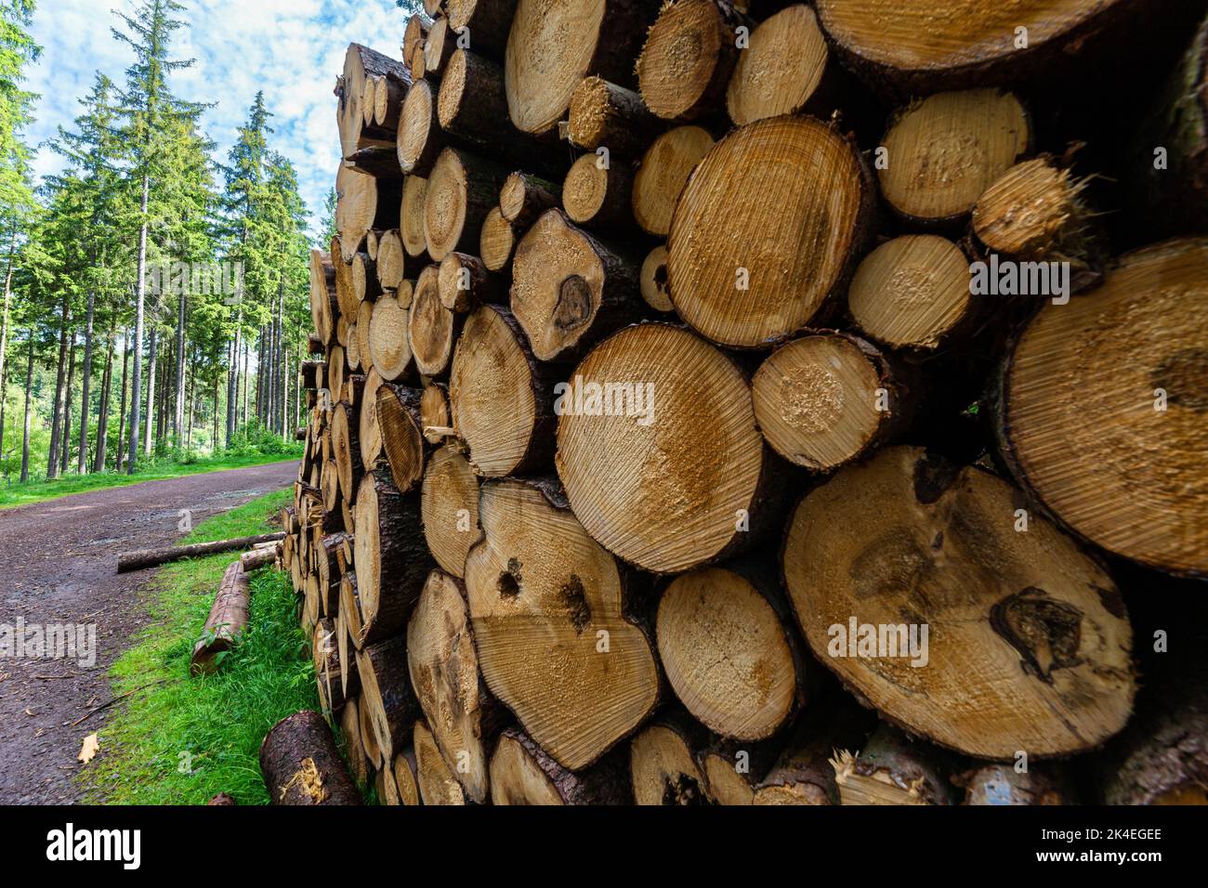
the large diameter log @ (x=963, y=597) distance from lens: 0.750 m.
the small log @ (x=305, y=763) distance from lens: 1.574 m.
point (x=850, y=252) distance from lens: 0.776 m.
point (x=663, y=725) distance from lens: 0.984 m.
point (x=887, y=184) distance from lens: 0.783 m.
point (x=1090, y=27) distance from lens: 0.675 m.
